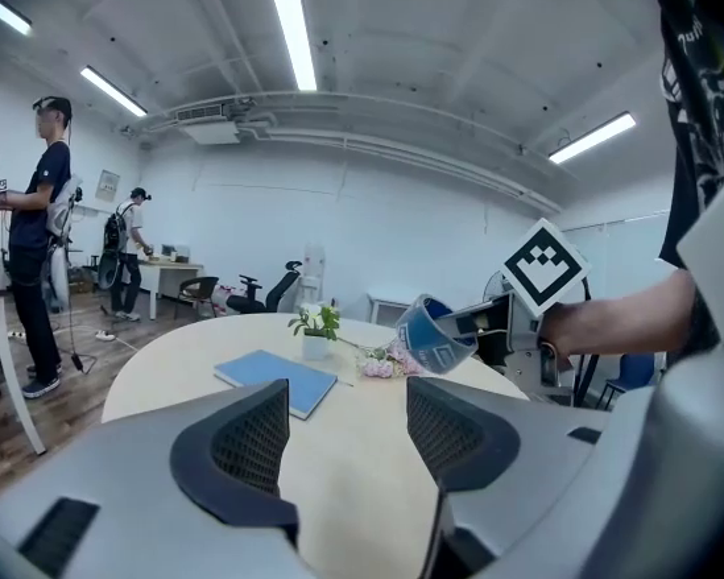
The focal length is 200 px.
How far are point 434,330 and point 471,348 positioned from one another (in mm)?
46

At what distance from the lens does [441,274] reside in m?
3.139

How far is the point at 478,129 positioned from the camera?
7.872 feet

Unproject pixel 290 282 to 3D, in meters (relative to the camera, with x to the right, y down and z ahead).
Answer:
(-0.889, -0.081, 2.397)

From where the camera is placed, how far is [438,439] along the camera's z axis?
0.221ft

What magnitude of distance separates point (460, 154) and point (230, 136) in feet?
12.587

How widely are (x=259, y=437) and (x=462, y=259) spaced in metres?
3.582

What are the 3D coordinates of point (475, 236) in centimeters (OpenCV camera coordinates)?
(196.0, -89.7, 315.4)

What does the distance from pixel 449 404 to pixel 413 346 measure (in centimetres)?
15.3

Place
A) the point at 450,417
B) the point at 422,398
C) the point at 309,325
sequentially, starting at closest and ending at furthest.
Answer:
the point at 450,417 → the point at 422,398 → the point at 309,325

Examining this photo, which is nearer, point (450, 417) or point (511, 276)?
point (450, 417)

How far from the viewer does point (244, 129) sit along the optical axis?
7.276 ft

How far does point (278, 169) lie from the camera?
2.810m

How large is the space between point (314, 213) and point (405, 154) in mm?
1602

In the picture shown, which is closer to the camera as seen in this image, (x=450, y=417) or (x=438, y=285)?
(x=450, y=417)

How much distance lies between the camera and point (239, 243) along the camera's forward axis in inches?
110.94

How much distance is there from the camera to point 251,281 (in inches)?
92.65

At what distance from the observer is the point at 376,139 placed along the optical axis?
234.3 centimetres

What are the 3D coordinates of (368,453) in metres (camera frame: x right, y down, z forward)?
(0.012, 0.230, 0.237)

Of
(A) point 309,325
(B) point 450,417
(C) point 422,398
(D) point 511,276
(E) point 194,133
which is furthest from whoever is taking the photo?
(E) point 194,133

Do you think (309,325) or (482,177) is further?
(482,177)

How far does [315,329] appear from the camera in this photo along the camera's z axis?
48.2 cm

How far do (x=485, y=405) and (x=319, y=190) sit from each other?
10.934ft
